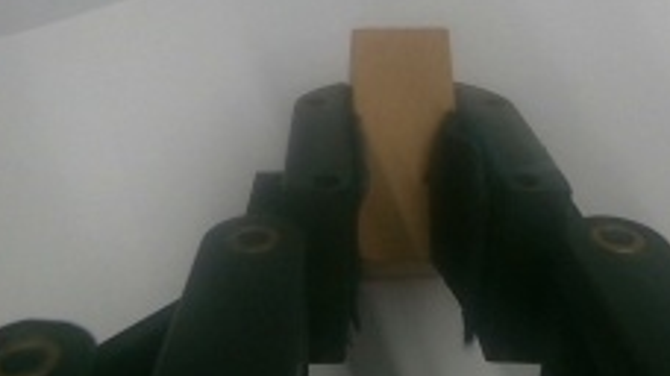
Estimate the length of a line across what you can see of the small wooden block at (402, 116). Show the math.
Real size ≈ 3.5 cm
Endpoints: (402, 30), (402, 274)
Size in pixels = 274 − 30 = 244 px
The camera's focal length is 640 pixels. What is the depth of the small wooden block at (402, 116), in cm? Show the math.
Depth = focal length × real size ÷ size in pixels = 640 × 3.5 ÷ 244 = 9.2 cm
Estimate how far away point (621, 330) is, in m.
0.058
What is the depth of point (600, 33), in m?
0.125
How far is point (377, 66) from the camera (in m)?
0.094
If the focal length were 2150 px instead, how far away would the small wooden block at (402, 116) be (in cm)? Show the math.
Depth = focal length × real size ÷ size in pixels = 2150 × 3.5 ÷ 244 = 30.8 cm
